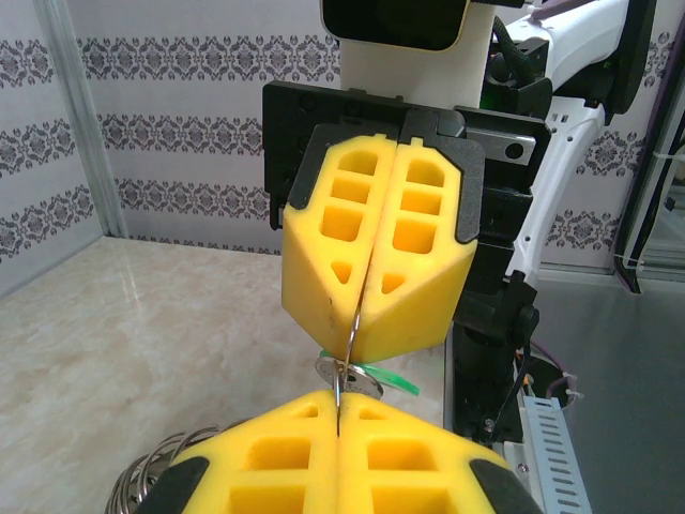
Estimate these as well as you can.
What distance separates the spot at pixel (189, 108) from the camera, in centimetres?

78.3

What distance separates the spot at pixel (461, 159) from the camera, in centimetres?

12.6

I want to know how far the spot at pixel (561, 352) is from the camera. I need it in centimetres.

55.6

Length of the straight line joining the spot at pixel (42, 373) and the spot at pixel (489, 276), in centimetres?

58.3

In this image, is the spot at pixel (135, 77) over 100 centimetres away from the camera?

no

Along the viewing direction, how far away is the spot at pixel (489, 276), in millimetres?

166

